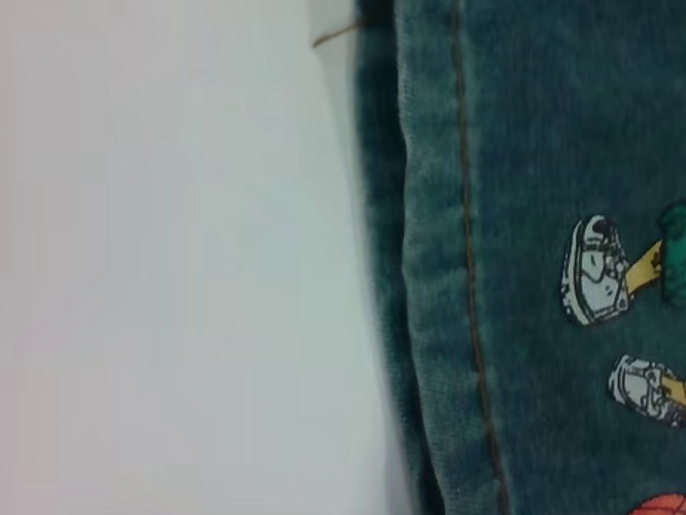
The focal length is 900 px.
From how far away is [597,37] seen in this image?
0.688 feet

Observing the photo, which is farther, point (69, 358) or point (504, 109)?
point (504, 109)

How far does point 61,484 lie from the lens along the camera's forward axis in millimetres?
168

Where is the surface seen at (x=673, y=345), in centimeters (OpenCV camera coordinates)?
(8.0, 2.1, 21.7)

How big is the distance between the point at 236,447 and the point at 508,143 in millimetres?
88

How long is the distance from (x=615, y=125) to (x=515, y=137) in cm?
2.7

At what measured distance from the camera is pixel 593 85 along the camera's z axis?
20.8 centimetres

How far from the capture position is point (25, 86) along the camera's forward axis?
0.556ft

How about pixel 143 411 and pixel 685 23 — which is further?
pixel 685 23

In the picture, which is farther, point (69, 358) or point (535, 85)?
point (535, 85)

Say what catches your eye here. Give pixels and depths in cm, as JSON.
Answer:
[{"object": "stitched hem", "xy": [431, 267], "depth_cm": 19.4}]

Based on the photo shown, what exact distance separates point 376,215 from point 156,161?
4.7cm

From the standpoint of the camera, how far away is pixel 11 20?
0.555 ft

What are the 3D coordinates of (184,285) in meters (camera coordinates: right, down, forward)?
(-0.031, 0.006, 0.178)

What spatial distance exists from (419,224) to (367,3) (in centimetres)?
4.9

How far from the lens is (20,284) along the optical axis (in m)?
0.168

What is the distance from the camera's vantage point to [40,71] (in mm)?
171

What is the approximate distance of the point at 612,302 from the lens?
20.9 cm
